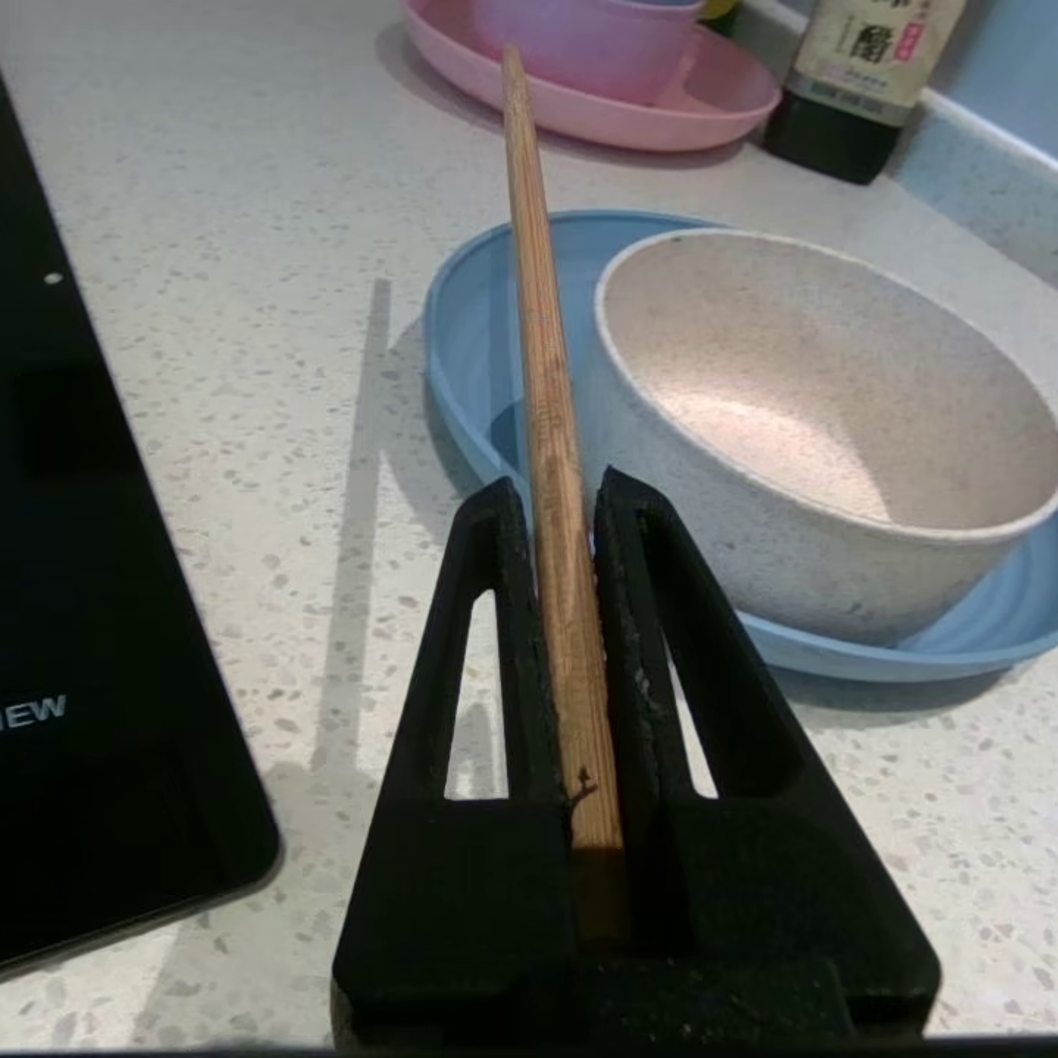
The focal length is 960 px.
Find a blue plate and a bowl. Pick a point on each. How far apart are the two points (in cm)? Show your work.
Blue plate: pixel (1029, 607), depth ≈ 24.5 cm
Bowl: pixel (847, 438), depth ≈ 28.4 cm
Gap in the image plane ≈ 5.8 cm
Depth gap = 28.4 - 24.5 = 3.9 cm
Straight-line distance = √(gap in the image plane² + depth gap²) = √(5.8² + 3.9²) = 7.0 cm
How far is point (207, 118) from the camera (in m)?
0.383
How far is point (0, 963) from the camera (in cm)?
13.8
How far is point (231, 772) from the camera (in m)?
0.169
